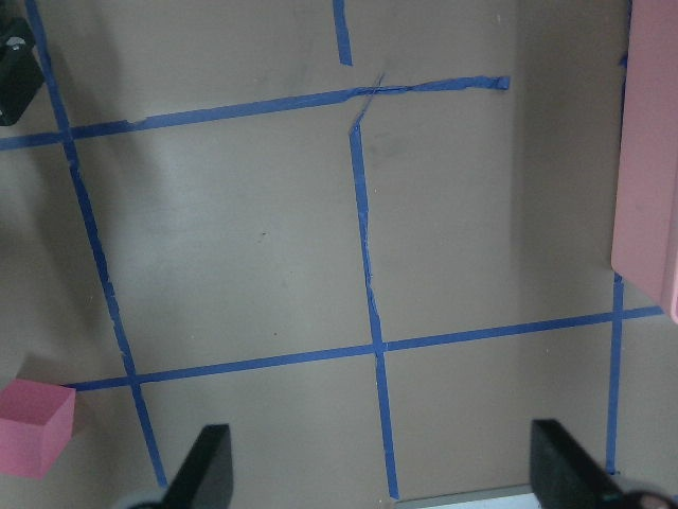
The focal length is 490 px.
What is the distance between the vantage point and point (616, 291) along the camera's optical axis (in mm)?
471

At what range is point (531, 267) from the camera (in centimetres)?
46.2

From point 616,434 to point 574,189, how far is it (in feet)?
0.89

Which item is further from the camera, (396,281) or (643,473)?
(643,473)

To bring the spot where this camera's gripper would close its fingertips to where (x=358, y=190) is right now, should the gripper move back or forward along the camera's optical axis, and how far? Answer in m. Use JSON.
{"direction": "forward", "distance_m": 0.276}

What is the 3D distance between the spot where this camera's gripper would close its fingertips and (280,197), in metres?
0.30

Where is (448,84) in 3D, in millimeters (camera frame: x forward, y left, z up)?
(413, -91, 145)

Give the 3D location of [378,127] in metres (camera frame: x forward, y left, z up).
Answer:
(0.422, -0.033, 0.110)

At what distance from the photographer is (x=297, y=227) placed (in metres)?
0.45

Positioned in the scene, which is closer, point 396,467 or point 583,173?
point 583,173

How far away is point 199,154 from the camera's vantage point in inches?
16.69

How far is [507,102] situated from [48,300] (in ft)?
1.48

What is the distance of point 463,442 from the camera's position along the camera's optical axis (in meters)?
0.52

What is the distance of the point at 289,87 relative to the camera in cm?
41.1

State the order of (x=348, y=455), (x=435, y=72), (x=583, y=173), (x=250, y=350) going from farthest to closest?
(x=348, y=455)
(x=250, y=350)
(x=583, y=173)
(x=435, y=72)

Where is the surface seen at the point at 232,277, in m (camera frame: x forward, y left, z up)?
(0.457, 0.100, -0.019)

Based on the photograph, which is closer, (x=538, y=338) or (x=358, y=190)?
(x=358, y=190)

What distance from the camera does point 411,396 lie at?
0.50 meters

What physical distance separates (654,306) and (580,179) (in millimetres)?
153

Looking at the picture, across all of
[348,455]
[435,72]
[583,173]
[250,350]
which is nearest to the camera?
[435,72]

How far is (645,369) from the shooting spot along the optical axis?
496mm

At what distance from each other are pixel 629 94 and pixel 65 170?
484 millimetres

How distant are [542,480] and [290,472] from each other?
432mm

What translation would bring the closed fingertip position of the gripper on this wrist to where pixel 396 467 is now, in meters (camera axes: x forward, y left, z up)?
(0.360, -0.047, -0.165)

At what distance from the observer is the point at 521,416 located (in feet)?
1.67

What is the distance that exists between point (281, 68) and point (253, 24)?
0.04 m

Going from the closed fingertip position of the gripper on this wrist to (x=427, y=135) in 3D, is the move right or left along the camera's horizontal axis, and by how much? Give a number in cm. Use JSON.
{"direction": "right", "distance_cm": 6.3}
